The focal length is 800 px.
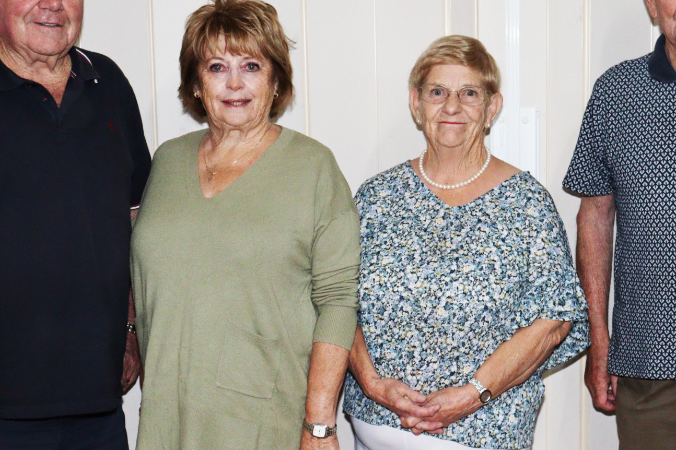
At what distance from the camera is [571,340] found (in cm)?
199

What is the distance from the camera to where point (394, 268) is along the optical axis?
1858 mm

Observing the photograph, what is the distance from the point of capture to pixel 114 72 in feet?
6.83

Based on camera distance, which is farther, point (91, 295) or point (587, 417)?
point (587, 417)

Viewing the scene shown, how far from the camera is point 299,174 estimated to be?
1813 mm

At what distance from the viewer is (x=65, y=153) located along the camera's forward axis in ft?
6.01

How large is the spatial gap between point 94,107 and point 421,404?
3.42 ft

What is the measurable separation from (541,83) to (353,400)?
1067mm

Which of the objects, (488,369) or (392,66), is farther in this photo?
(392,66)

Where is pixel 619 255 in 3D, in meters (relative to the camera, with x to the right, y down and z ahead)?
(0.74, 0.08, 2.08)

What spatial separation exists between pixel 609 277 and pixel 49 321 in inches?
56.8

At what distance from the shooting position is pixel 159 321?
1.77 metres

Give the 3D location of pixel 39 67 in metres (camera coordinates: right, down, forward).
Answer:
(-0.70, -0.37, 1.89)

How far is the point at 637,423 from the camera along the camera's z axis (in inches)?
79.3

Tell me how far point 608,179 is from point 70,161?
1.36 meters

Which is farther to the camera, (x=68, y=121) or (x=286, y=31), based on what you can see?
(x=286, y=31)

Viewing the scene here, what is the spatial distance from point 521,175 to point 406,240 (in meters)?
0.33

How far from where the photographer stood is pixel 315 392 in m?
1.76

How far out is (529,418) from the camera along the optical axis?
1.90 metres

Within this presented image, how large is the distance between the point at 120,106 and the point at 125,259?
407mm

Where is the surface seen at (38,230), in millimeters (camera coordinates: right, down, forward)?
(-660, 12, 1785)
